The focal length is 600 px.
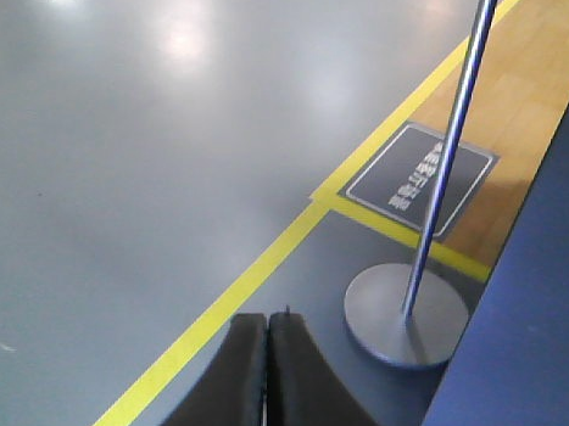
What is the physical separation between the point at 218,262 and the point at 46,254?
0.413 meters

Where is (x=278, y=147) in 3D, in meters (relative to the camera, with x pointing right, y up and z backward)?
(-0.015, 0.192, -1.782)

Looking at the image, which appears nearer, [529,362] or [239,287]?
[529,362]

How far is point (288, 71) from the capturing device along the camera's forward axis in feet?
6.887

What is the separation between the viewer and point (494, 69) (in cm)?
212.1

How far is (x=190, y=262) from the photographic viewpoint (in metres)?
1.447

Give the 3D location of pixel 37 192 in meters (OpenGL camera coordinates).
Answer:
(-0.658, 0.053, -1.606)

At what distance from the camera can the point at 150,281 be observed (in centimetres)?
139.8

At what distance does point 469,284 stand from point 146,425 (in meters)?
0.787

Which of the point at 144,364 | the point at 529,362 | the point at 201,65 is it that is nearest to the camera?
the point at 529,362

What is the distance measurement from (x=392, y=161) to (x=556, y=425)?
1101mm

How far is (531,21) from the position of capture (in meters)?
2.393

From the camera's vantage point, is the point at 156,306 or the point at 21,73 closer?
the point at 156,306

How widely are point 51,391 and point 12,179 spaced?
0.690m

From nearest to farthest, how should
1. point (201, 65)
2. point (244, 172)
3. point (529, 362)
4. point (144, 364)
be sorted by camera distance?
1. point (529, 362)
2. point (144, 364)
3. point (244, 172)
4. point (201, 65)

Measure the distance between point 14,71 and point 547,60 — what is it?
6.089 feet

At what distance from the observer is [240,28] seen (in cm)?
231.8

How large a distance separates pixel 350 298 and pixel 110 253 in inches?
22.99

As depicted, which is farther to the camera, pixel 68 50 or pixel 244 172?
pixel 68 50

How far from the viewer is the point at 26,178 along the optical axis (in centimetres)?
164.5

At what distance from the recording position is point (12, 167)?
5.501 ft

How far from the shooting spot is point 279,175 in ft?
5.551

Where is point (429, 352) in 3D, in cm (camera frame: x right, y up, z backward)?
(29.9, -28.8, -125.7)
